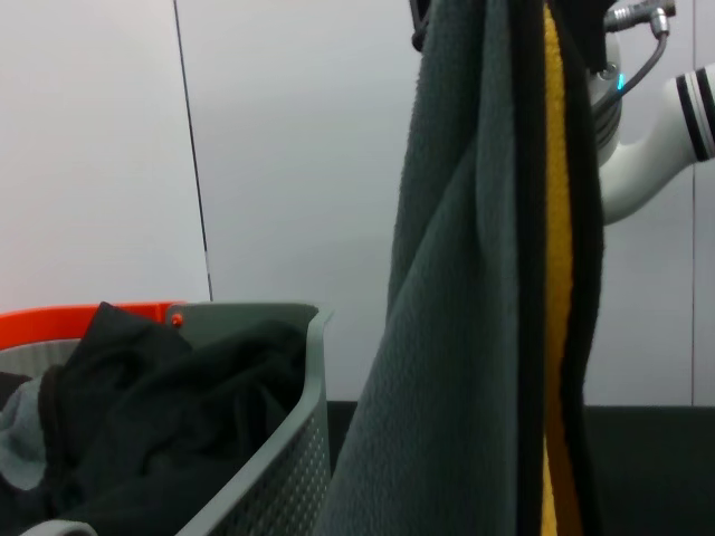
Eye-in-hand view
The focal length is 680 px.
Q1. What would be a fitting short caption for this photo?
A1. Robot arm beside hanging fabric and a laundry basket

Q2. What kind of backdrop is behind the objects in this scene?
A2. The backdrop is a plain white panelled wall with thin dark seams.

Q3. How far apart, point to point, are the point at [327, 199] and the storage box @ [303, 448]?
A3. 18.0 inches

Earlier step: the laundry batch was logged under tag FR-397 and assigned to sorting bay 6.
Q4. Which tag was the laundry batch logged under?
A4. The laundry batch was logged under tag FR-397.

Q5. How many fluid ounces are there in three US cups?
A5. Three US cups contain 24 US fluid ounces.

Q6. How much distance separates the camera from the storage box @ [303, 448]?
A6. 13.7 inches

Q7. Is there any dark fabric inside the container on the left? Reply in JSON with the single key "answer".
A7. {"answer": "yes"}

